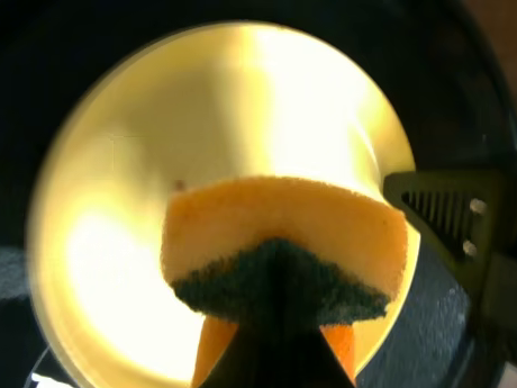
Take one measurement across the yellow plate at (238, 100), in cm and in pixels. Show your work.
Actual span ≈ 19.6 cm
Opposite edges: (46, 337), (333, 48)
Span in pixels = √((333 - 46)² + (337 - 48)²) = 407 px
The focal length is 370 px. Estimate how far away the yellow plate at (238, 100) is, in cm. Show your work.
Depth = focal length · actual span / span in pixels = 370 · 19.6 / 407 = 17.8 cm
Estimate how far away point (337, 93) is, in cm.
20.1
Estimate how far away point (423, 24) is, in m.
0.225
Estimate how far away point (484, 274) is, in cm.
14.4
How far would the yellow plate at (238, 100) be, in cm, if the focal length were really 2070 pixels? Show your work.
Depth = focal length · actual span / span in pixels = 2070 · 19.6 / 407 = 99.7 cm
